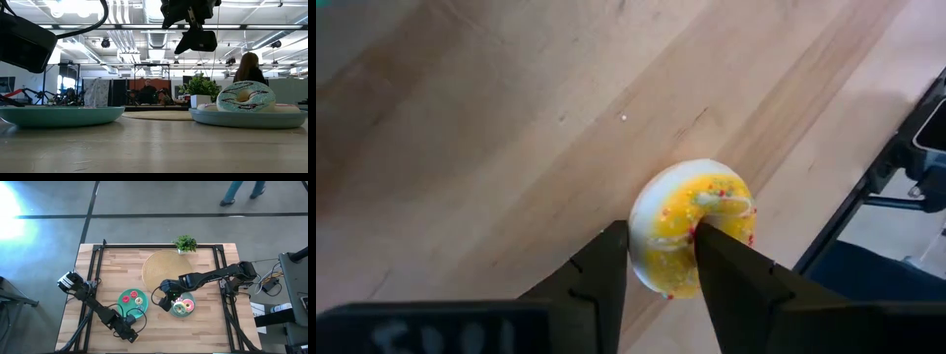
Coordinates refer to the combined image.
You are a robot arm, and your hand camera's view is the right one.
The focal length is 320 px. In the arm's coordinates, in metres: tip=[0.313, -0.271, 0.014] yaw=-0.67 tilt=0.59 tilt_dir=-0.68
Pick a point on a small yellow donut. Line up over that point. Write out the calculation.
Small yellow donut: pixel (696, 226)
Where the gripper would land: (663, 235)
Error right in the picture ~ 0.004 m
Error up in the picture ~ 0.007 m
Picture right, in the arm's axes = (cos(yaw), sin(yaw)) = (cos(-0.67), sin(-0.67)) = (0.784, -0.621)
Picture up, in the arm's axes = (-sin(yaw), cos(yaw)) = (0.621, 0.784)
Move = error right * picture right + error up * picture up = 0.004 * (0.784, -0.621) + 0.007 * (0.621, 0.784) = (0.007, 0.003) m
Goal = tip + move = (0.313, -0.271) + (0.007, 0.003) = (0.320, -0.268) m
Distance to move = sqrt(0.007**2 + 0.003**2) = 0.008 m
Lined up to begin with (within 0.02 m)? 0.008 < 0.02, so yes
